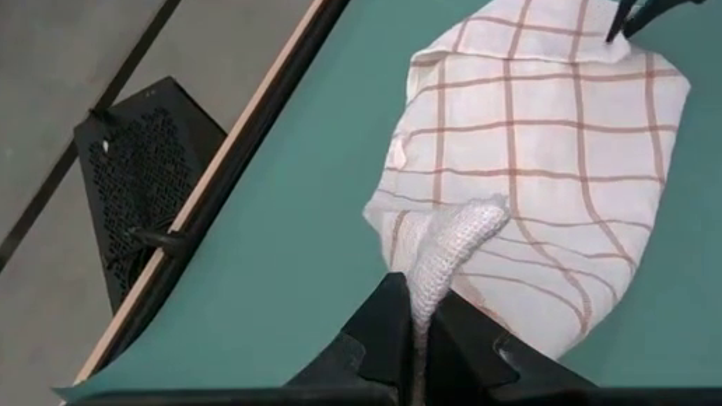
* **measured depth of the point at (x=370, y=266):** 44.9cm
* **estimated depth of the point at (x=426, y=6):** 56.1cm
* **estimated depth of the point at (x=147, y=45):** 202.1cm
* **the point at (x=648, y=27) camera depth:** 48.1cm
* **which nearer the point at (x=14, y=212) vs the point at (x=253, y=165):** The point at (x=253, y=165)
* **d(the point at (x=426, y=6), the point at (x=648, y=27)):** 24.7cm
* **range to the point at (x=721, y=241):** 38.5cm
